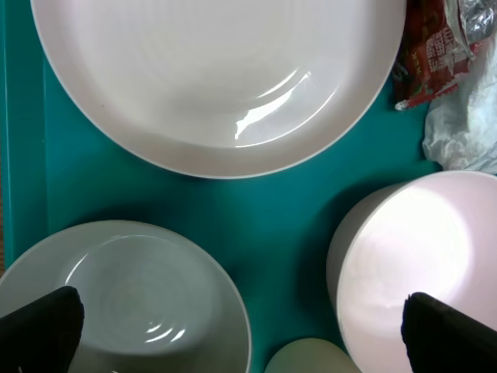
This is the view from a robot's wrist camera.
[request] To withdraw sideways from the pale pink bowl at pixel (444, 236), should the gripper move to the left or to the right?
[reply] left
[request] To put the white plate at pixel (224, 84) where the pale pink bowl at pixel (444, 236) is, should it go right or left in the photo?
[reply] right
[request] For moving the pale pink bowl at pixel (444, 236) to the white plate at pixel (224, 84), state the direction in the image: up or down.
[reply] up
[request] Is 20 centimetres forward too short, in the sense that the gripper's fingertips would stop short of the pale pink bowl at pixel (444, 236)?
[reply] no
